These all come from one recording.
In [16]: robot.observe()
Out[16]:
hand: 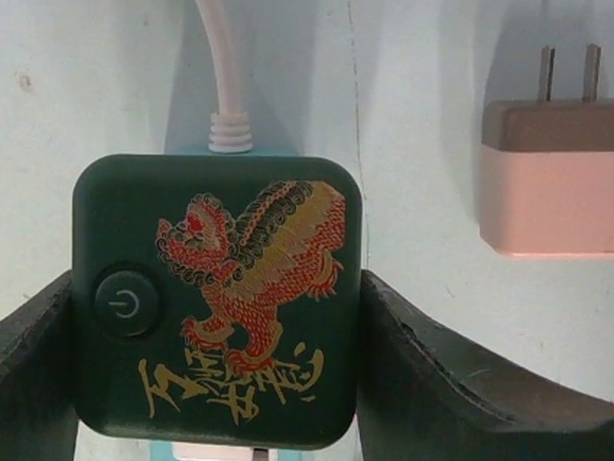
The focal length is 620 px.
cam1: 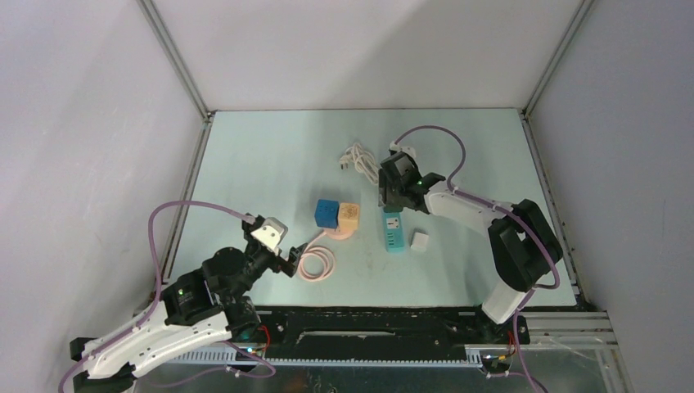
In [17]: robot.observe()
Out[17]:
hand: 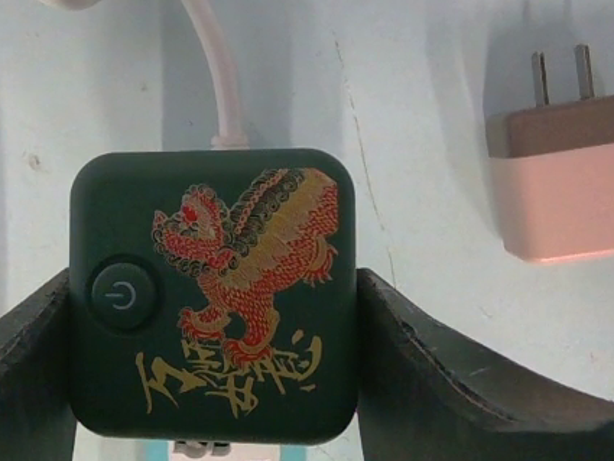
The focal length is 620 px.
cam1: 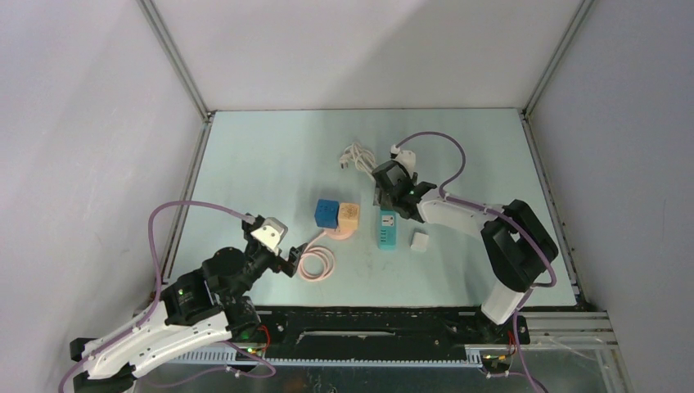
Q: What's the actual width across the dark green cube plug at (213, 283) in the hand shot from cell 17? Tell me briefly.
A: Just about 2.1 inches.
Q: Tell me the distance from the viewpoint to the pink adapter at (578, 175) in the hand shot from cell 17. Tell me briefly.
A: About 6.4 inches.
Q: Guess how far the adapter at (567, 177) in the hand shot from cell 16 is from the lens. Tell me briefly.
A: Depth: 6.8 inches.
